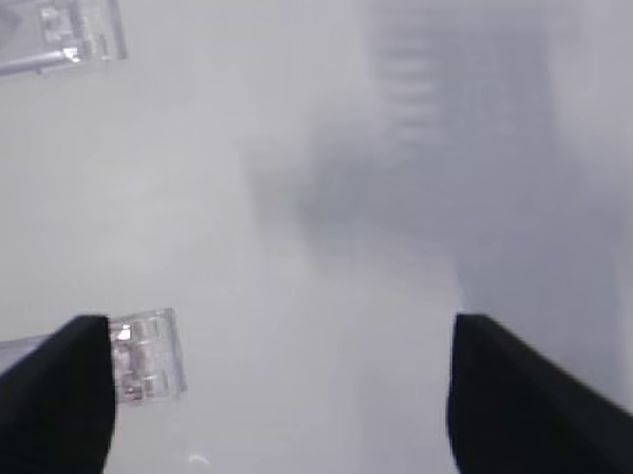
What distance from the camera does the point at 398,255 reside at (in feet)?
0.97

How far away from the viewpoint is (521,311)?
0.989ft

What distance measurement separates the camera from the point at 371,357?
0.993 ft

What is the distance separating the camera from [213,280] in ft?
0.97

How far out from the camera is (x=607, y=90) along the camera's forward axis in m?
0.29

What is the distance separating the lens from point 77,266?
0.29 metres

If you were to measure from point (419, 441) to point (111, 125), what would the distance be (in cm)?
19.2

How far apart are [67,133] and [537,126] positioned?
196mm

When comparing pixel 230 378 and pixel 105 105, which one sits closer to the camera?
pixel 105 105

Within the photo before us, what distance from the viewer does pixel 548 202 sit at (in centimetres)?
29.4

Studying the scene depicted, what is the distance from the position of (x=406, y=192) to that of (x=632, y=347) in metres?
0.12

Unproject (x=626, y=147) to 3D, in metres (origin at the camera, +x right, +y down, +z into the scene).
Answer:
(0.128, -0.037, 0.292)

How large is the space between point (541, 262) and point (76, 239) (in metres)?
0.20

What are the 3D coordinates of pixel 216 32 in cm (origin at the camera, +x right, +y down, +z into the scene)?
(-4.1, -8.4, 27.8)

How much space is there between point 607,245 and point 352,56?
13.4 cm

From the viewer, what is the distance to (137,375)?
0.985 feet

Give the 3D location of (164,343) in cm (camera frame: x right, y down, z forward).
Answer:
(-6.7, 4.7, 29.8)

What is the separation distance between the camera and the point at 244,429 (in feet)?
1.00

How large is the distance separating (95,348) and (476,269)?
21.6 cm
